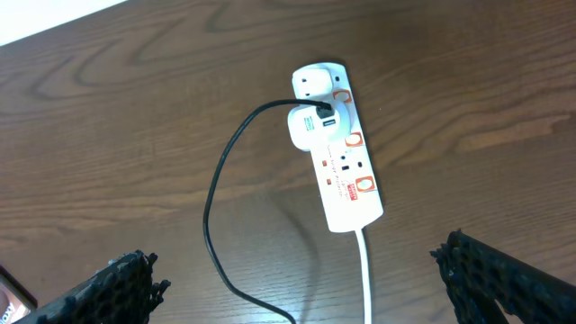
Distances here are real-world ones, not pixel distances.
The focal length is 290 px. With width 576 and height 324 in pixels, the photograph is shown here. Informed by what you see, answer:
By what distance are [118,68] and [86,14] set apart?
0.12 metres

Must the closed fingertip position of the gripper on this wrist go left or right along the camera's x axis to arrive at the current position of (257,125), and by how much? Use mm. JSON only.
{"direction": "left", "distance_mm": 37}

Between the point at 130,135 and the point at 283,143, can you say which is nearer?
the point at 283,143

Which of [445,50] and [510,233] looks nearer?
[510,233]

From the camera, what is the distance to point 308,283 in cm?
36.1

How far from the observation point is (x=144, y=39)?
0.45 metres

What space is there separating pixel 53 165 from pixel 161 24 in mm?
281

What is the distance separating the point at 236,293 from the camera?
0.38 meters

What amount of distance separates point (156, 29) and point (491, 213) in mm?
524

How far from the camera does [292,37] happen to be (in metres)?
0.41

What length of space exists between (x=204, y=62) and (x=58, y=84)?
0.26 meters

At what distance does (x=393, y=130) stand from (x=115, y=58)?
43.6 centimetres

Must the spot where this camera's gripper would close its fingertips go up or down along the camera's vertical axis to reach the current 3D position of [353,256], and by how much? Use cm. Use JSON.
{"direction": "down", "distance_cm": 8.1}

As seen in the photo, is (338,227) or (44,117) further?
(44,117)

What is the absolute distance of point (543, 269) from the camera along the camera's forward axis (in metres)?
0.31

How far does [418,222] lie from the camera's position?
344 millimetres

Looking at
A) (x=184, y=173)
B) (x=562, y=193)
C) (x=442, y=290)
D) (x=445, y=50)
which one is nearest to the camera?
(x=442, y=290)

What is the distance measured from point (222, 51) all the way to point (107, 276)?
1.307 feet

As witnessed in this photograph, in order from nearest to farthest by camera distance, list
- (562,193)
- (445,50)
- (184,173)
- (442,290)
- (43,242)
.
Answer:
(442,290) → (562,193) → (445,50) → (184,173) → (43,242)

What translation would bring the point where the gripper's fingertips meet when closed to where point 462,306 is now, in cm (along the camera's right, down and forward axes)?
(4.9, 0.5, -1.6)

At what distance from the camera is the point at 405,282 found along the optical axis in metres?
0.34

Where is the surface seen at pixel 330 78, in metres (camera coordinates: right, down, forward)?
(0.055, -0.100, 0.355)

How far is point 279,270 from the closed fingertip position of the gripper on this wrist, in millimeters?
294

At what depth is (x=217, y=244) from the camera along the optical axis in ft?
1.28

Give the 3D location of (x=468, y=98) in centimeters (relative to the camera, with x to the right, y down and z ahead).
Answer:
(22.0, -7.5, 34.8)

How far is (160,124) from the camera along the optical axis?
0.43 m

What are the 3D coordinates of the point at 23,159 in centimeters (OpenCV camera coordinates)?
(-42.7, -0.2, 47.3)
